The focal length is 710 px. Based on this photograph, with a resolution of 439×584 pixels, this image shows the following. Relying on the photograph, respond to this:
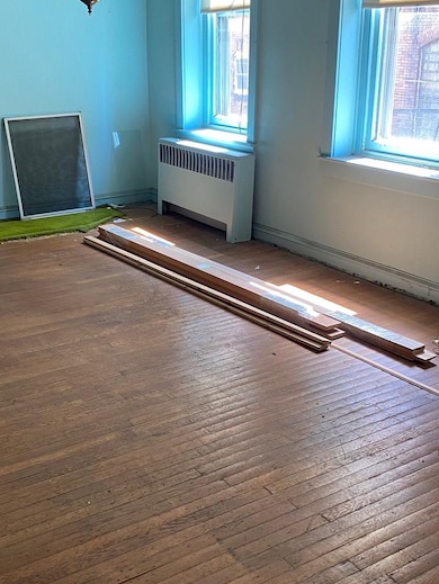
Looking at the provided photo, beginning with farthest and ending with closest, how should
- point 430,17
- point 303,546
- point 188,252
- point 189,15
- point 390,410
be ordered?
point 189,15 > point 188,252 > point 430,17 > point 390,410 > point 303,546

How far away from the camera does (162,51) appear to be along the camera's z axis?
6.91 metres

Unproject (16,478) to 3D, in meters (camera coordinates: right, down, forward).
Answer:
(-0.82, 0.76, 2.80)

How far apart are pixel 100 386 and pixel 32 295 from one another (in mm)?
1504

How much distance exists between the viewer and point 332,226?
539 cm

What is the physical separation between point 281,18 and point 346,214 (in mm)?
1561

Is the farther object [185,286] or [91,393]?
[185,286]

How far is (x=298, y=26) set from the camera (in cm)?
533

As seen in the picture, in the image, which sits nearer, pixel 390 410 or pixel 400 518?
pixel 400 518

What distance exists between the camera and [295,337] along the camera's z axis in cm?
415

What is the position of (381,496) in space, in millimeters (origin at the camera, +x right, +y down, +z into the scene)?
(620, 790, 2750)

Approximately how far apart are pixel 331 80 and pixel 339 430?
285 centimetres

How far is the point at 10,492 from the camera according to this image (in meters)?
2.71

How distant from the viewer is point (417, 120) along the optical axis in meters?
4.77

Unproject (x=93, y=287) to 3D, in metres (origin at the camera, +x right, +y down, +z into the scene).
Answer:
(-0.88, -0.03, 4.98)

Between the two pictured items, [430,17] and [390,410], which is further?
[430,17]

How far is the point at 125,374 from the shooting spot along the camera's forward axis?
3695 mm

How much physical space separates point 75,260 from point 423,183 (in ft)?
8.64

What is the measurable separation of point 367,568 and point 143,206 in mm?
5374

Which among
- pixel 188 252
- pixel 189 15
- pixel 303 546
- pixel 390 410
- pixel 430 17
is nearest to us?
pixel 303 546

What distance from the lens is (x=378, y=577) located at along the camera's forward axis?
7.68ft

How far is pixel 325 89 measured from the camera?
5.20 metres

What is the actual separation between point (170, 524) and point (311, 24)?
12.8 ft
